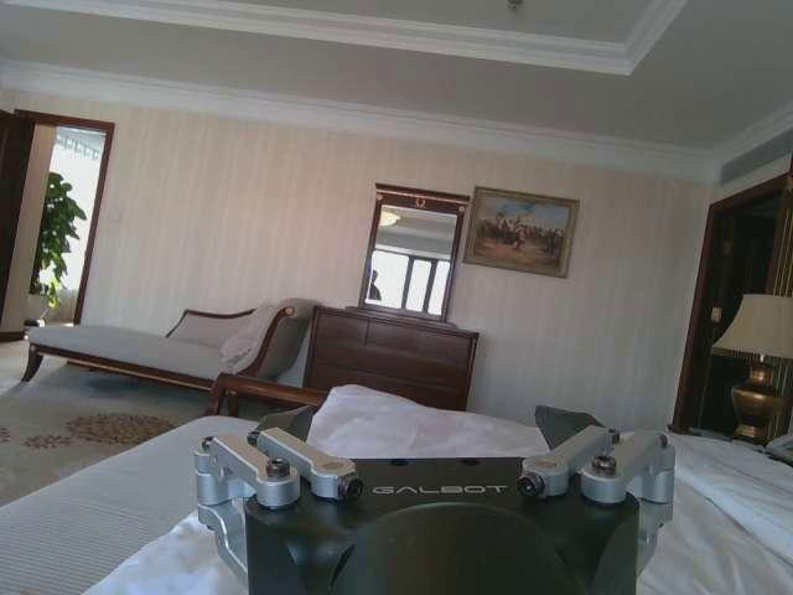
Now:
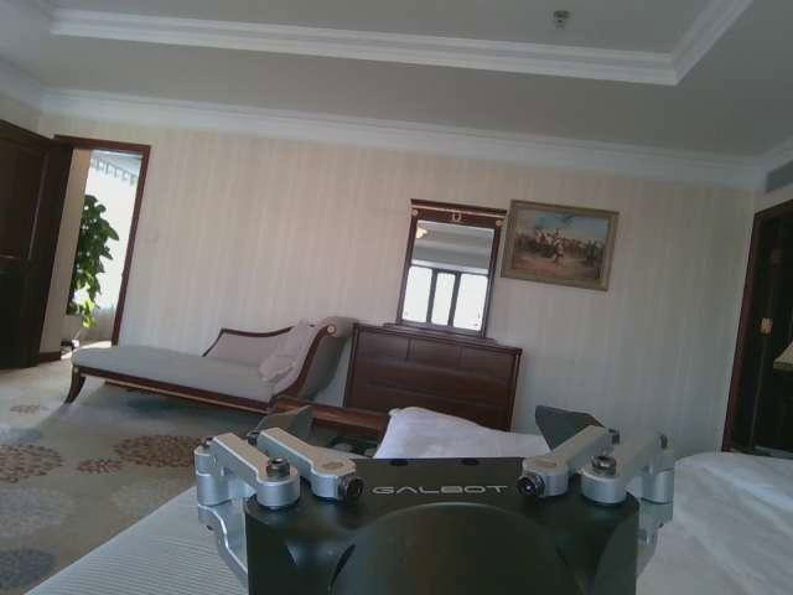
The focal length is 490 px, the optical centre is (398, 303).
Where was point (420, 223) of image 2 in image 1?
[384, 208]
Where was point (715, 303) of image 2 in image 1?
[670, 291]
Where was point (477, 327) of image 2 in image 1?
[438, 312]
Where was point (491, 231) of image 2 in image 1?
[453, 217]
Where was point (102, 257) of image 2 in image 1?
[68, 236]
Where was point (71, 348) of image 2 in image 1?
[35, 328]
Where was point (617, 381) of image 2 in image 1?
[574, 366]
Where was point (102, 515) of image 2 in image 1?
[42, 488]
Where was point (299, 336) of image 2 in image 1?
[260, 317]
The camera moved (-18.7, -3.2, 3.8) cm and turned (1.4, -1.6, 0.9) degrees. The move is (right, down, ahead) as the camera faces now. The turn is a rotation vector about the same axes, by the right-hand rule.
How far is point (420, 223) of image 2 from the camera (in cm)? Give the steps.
In image 1: (384, 208)
Lens distortion: small
Corrected for the turn = (384, 208) rotated by (-1.4, 1.6, -0.9) degrees = (396, 221)
Parallax in x = 396 - 420 = -24 px
Pixels from centre = 396 - 398 = -2 px
Depth = (focal length × move right - pixels from centre × move ahead) / parallax = (490 × (-18.7) - (-2) × 3.8) / (-24) = (-9163 - (-7.6)) / (-24) = -9155.4 / (-24) = 381.5 cm
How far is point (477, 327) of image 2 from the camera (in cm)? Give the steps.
In image 1: (438, 312)
Lens distortion: small
Corrected for the turn = (438, 312) rotated by (-1.4, 1.6, -0.9) degrees = (452, 323)
Parallax in x = 452 - 477 = -25 px
Pixels from centre = 452 - 398 = 54 px
Depth = (focal length × move right - pixels from centre × move ahead) / parallax = (490 × (-18.7) - 54 × 3.8) / (-25) = (-9163 - 205.2) / (-25) = -9368.2 / (-25) = 374.7 cm
